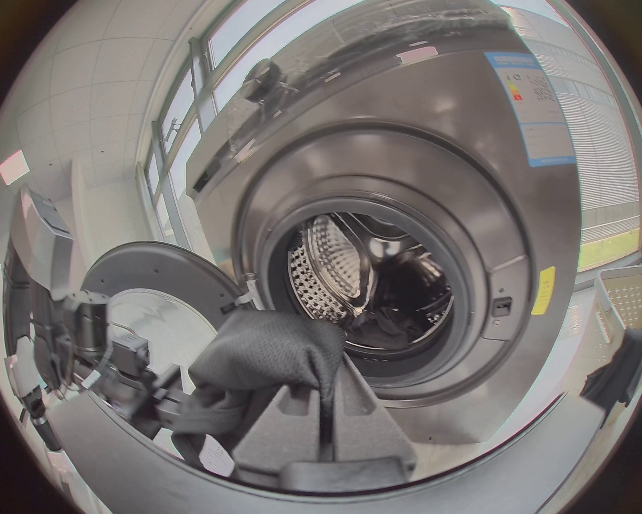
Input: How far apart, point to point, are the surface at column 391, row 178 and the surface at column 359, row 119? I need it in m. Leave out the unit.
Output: 0.06
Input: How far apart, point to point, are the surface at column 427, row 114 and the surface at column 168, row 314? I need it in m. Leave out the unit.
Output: 0.43
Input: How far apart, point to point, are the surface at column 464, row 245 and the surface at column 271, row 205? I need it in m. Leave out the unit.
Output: 0.23
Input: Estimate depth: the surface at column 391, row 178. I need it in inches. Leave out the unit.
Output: 6
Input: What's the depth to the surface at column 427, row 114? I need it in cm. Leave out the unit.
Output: 10
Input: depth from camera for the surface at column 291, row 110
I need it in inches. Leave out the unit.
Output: 6
